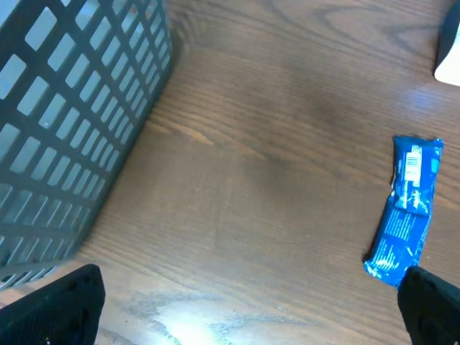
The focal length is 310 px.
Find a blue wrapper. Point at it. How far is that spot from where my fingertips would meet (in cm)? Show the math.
Where the fingertips would meet: at (246, 283), depth ≈ 9.5 cm
Blue wrapper: at (407, 214), depth ≈ 37.5 cm
Ahead = object depth - fingertip depth = 37.5 - 9.5 = 28.0 cm
Right of the fingertips ≈ 19.3 cm
Down from the fingertips ≈ 1.6 cm
Straight-line distance = √(ahead² + right² + down²) = √(28.0² + 19.3² + 1.6²) = 34.0 cm
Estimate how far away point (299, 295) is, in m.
0.373
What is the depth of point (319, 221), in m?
0.395
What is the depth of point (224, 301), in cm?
37.1
